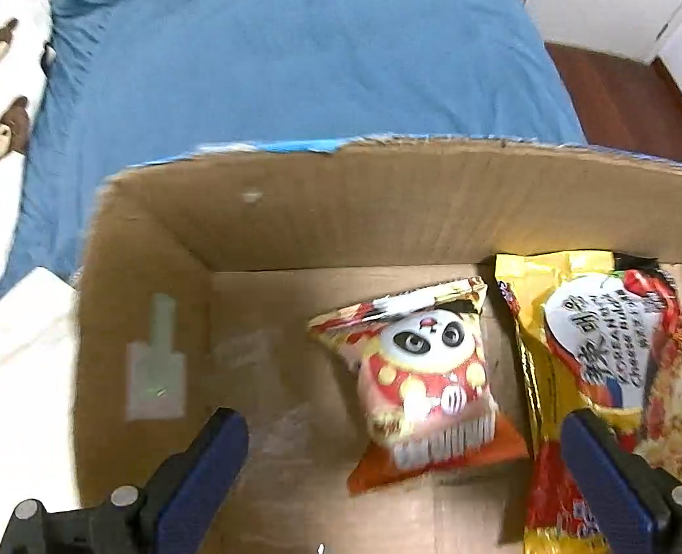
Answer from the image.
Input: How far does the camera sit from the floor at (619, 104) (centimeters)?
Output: 129.9
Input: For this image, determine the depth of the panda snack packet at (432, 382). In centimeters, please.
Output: 15.6
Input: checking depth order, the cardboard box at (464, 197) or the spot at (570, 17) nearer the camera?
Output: cardboard box at (464, 197)
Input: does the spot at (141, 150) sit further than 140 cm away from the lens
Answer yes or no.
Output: no
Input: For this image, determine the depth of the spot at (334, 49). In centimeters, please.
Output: 69.5
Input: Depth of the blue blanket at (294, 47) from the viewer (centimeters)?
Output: 70.3
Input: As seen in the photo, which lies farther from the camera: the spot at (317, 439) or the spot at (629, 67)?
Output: spot at (629, 67)
